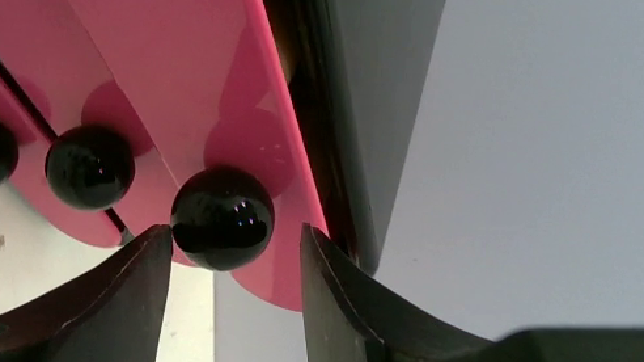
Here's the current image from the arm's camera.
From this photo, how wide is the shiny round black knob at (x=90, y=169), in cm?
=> 3.0 cm
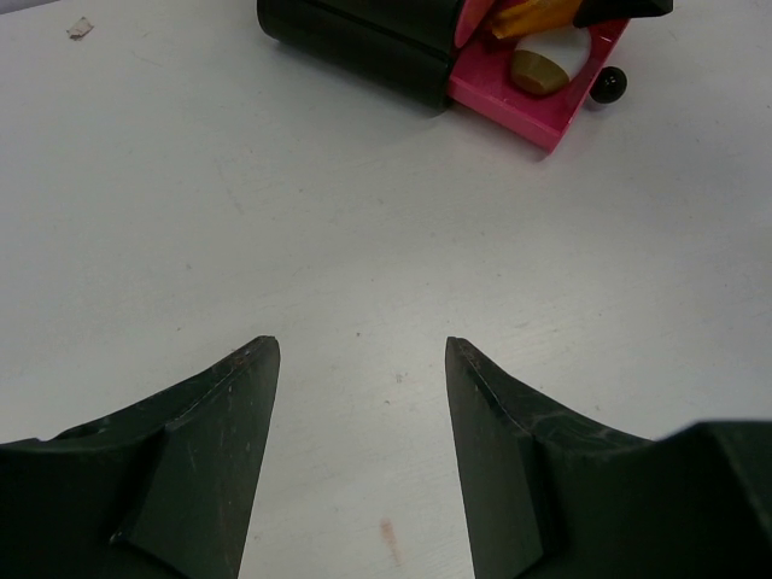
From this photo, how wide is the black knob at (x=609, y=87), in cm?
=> 2.5 cm
